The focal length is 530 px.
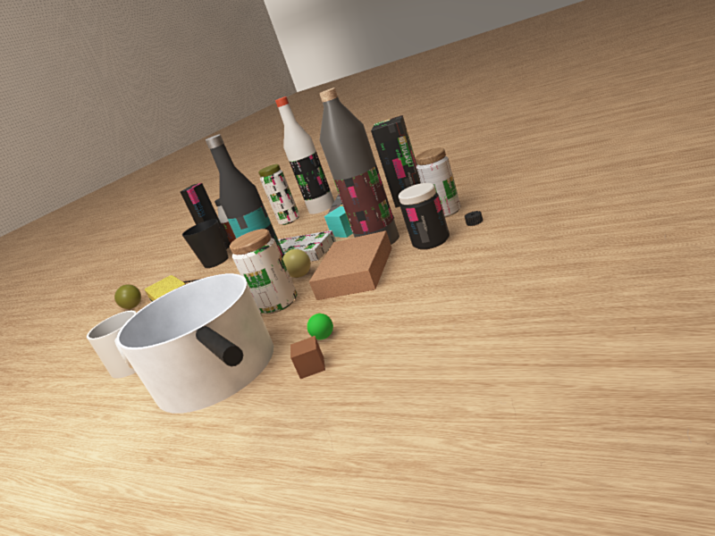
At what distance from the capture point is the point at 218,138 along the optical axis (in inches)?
38.97

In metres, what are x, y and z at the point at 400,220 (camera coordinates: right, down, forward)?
(0.094, -0.104, 1.163)

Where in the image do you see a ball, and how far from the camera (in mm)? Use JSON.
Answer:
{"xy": [297, 263], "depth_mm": 1025}

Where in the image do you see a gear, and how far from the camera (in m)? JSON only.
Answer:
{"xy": [474, 218], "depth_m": 0.998}

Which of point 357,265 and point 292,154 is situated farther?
point 292,154

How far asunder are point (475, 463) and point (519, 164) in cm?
88.4

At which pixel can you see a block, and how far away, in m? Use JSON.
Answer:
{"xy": [307, 357], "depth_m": 0.719}

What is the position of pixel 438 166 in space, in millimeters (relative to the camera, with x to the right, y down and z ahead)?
(158, -198, 1041)

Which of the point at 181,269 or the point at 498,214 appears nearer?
the point at 498,214

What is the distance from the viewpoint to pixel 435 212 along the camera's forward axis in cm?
94.7

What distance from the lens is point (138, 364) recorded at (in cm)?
73.1

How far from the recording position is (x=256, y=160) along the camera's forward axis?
2555 mm

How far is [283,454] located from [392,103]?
2434 mm

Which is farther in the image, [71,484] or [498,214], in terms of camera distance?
[498,214]

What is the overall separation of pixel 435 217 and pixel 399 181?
11.50 inches

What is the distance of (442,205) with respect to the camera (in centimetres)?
107.3

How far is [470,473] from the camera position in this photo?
49.4 cm

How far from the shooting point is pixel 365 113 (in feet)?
9.100

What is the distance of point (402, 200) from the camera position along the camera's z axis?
0.951m

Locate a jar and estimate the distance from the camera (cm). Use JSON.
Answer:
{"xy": [441, 177], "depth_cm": 105.0}

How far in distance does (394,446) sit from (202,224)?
92.9cm
